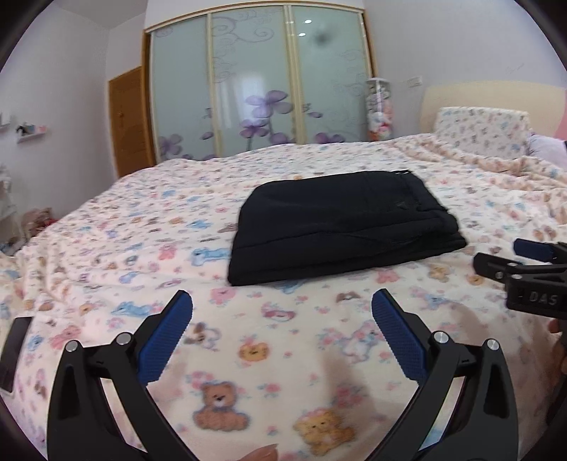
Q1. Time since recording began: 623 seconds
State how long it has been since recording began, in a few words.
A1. 623 seconds

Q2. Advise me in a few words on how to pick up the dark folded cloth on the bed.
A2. Pinch a folded edge and lift gently.

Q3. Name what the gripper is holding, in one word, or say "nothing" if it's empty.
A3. Nothing

Q4. What's the camera's distance to the bear-print blanket seen at (141, 227) (cm)?
A4. 39.4 cm

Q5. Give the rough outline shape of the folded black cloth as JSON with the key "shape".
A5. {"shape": "rectangular"}

Q6. Seen from the camera, which is farther off, the spot at (105, 259) or the spot at (355, 149)?
A6. The spot at (355, 149)

